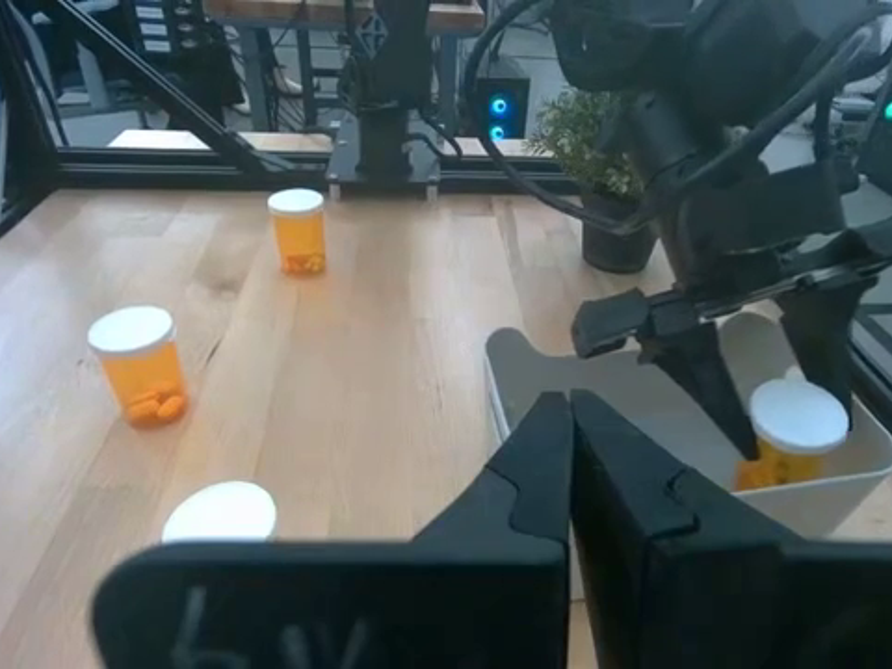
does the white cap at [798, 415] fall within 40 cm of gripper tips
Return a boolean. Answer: True
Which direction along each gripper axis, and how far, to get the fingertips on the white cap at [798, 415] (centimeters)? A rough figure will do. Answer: right by 14, down by 9 and forward by 17
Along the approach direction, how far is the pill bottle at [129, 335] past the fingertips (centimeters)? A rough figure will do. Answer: 23
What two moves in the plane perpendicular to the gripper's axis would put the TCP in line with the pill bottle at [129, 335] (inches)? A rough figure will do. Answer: left by 9 and down by 3
